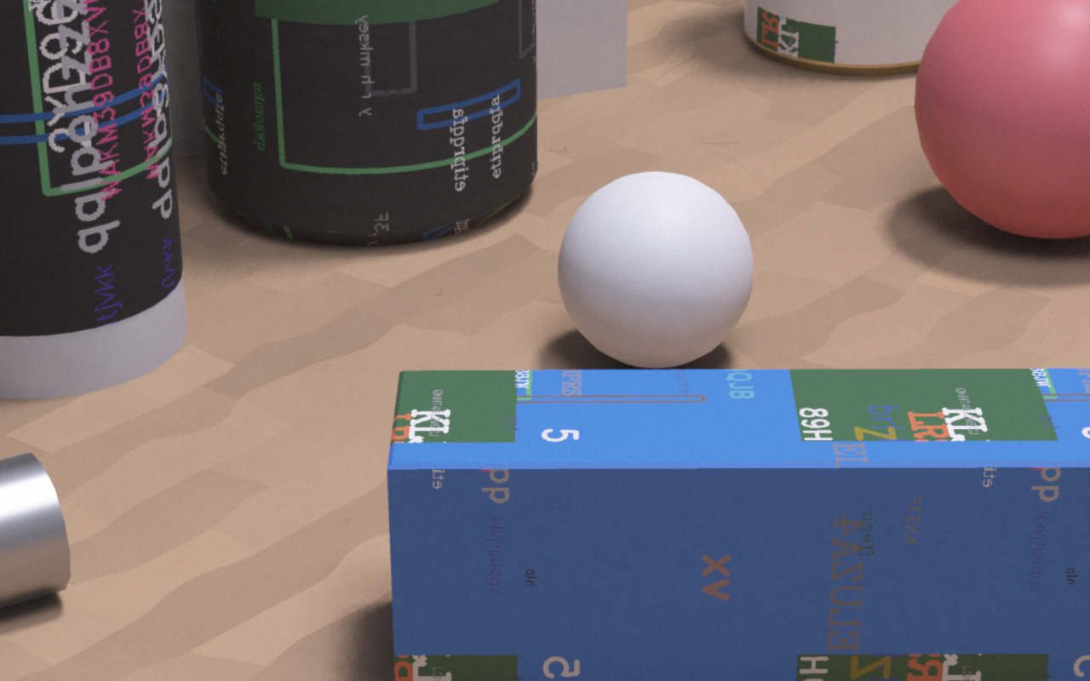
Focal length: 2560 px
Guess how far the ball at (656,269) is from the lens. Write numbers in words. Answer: Five hundred thirty-seven millimetres.
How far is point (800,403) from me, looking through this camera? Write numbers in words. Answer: Four hundred forty-five millimetres.
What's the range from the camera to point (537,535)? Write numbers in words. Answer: Four hundred thirty-two millimetres.
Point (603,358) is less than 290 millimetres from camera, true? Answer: No.
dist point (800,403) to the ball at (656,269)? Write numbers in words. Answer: Ninety-nine millimetres.
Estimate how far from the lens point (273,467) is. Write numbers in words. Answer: Five hundred twenty-four millimetres.
